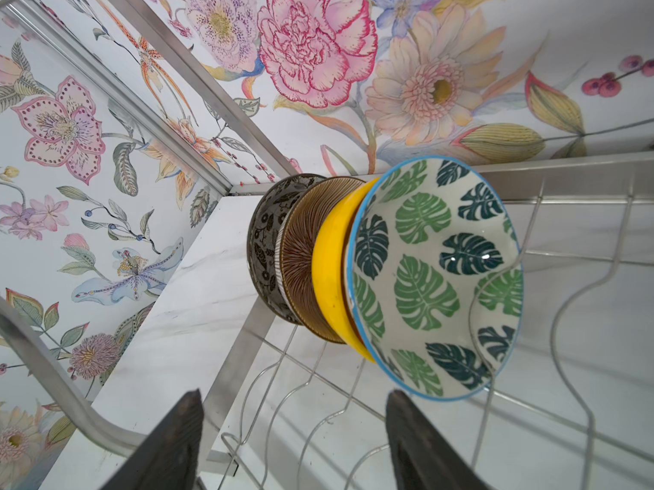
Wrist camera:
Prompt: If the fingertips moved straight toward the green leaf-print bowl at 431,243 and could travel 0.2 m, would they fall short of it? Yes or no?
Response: No

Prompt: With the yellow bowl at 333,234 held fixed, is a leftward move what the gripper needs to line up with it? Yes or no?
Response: No

